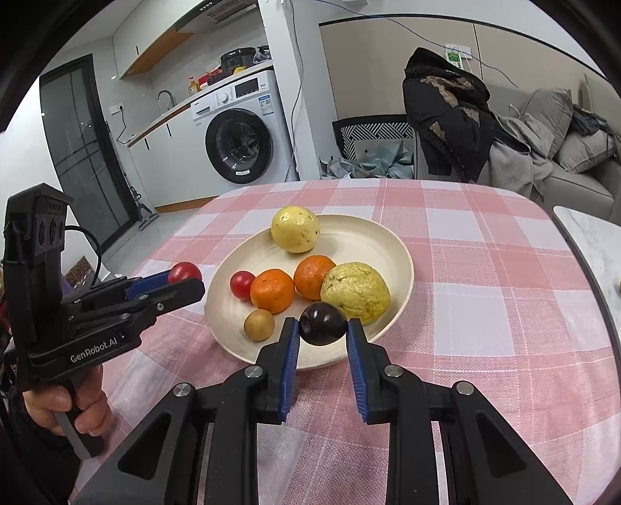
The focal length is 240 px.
[request] How far off is the spot at pixel (250, 281) from whoever took this picture? (in mm) Digits only.
[reply] 219
[request] How far off is the spot at pixel (490, 151) from whoever took this picture? (in mm) Digits only.
[reply] 655
[request] How far off is the spot at pixel (405, 392) from whoever took this picture? (in mm) Digits only.
[reply] 64
[request] How far off is the spot at pixel (266, 284) from whoever took this picture? (in mm) Digits only.
[reply] 198
[request] How far off is the spot at pixel (368, 210) from whoever took this picture? (in mm) Digits only.
[reply] 329
[request] How far off is the spot at pixel (280, 392) from whoever took this picture? (in mm) Digits only.
[reply] 69
[request] From this vantage point, how far off is the spot at pixel (156, 117)? (in mm) Digits only.
[reply] 1613
[request] Judging from the image, how far is the spot at pixel (490, 151) from the spot at pixel (266, 284)? (in mm) Digits only.
[reply] 948
